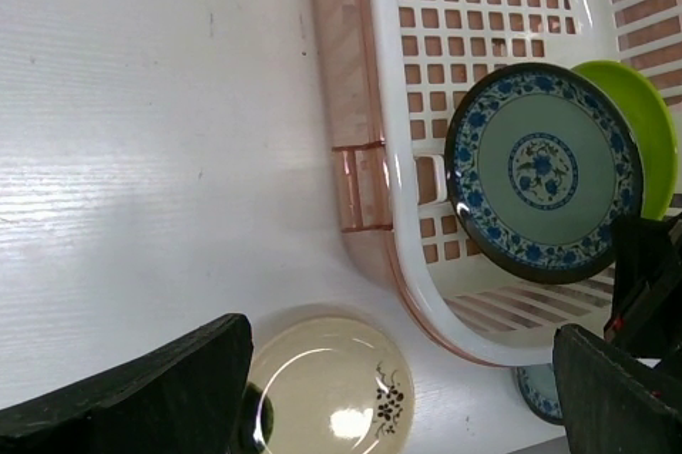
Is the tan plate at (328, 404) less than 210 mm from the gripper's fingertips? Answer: No
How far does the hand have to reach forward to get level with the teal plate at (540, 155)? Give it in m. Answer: 0.220 m
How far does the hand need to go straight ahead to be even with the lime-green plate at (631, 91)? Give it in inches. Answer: 10.8 in
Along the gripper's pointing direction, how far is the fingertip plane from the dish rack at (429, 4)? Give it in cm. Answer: 36.8 cm
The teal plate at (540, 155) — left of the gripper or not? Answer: No
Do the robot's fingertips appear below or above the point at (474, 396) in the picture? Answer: Above
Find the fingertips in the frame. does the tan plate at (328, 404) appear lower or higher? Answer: Lower
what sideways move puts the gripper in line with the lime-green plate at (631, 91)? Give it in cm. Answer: Right by 15.6 cm
